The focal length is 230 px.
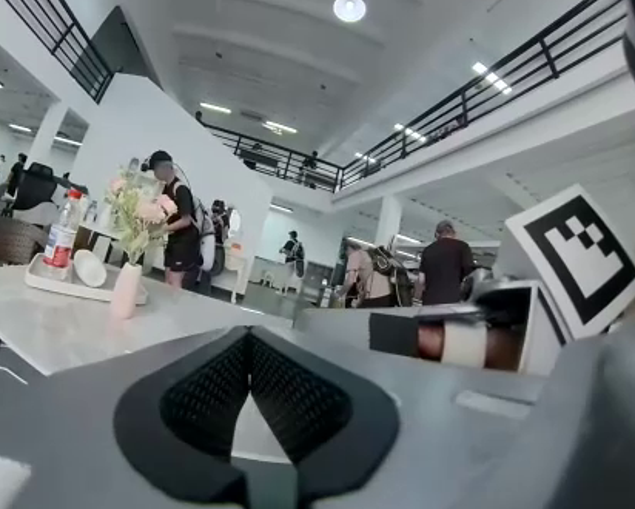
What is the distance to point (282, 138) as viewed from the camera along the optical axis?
8.24 m

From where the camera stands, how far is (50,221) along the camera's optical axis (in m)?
1.07

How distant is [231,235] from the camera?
371.5 centimetres

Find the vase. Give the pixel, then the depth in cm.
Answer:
(125,289), 37.8 cm

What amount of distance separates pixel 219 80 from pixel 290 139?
3508 mm

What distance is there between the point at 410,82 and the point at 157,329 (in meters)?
6.26

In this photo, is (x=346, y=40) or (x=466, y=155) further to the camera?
(x=346, y=40)

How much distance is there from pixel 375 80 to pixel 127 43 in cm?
614.7

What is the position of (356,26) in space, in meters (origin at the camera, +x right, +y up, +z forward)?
(1.194, 4.839, 3.789)

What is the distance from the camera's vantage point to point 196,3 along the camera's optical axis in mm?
3023

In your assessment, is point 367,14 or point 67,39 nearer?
point 67,39

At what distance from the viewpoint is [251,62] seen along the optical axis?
490.2cm

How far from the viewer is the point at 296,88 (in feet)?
18.94

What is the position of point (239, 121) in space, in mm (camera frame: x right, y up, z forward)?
(-2745, 5008, 7452)

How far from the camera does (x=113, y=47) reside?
7.769 feet

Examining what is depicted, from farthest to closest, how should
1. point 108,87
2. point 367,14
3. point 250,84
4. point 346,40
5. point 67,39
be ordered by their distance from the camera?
point 250,84 > point 346,40 > point 367,14 > point 108,87 > point 67,39

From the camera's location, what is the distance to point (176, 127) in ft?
10.50

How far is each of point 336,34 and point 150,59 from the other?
4.68 metres
